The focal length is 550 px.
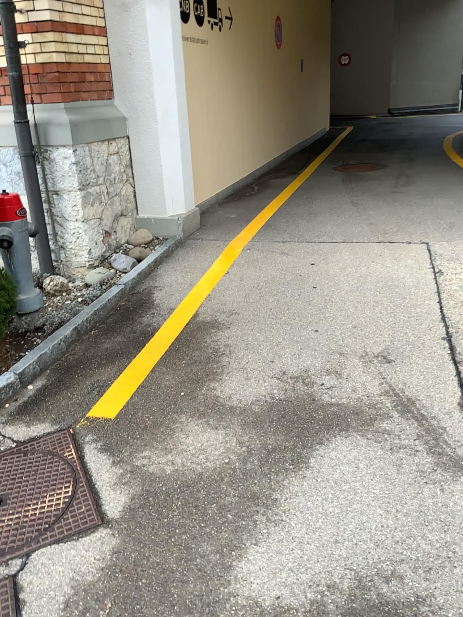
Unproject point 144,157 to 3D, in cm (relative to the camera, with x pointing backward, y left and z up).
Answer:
(-492, 79, 137)

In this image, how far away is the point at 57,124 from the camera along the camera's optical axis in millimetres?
4185

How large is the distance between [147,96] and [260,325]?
248 cm

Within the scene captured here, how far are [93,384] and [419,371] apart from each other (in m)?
1.74

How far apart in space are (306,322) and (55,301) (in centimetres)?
183

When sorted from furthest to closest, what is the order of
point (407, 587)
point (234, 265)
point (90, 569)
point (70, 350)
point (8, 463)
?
point (234, 265) → point (70, 350) → point (8, 463) → point (90, 569) → point (407, 587)

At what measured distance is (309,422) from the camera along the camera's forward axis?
2541 mm

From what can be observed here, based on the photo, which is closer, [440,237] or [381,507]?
[381,507]

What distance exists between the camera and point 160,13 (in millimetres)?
4495

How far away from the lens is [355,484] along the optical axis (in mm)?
2148

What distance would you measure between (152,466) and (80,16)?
11.8 feet

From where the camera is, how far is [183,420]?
2.64m

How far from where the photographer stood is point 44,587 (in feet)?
6.04

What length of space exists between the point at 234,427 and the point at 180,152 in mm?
3134

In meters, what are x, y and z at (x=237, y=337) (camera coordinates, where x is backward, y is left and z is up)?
(-3.36, -0.04, -0.18)

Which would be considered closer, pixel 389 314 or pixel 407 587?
pixel 407 587

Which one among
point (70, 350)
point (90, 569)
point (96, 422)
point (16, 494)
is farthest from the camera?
point (70, 350)

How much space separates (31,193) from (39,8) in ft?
4.43

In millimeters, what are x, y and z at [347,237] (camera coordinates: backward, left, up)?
(-4883, -1043, 636)

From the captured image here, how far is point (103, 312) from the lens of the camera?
3784 millimetres

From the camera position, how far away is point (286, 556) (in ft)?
6.15

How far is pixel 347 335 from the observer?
3278 mm

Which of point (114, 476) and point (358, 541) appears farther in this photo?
point (114, 476)
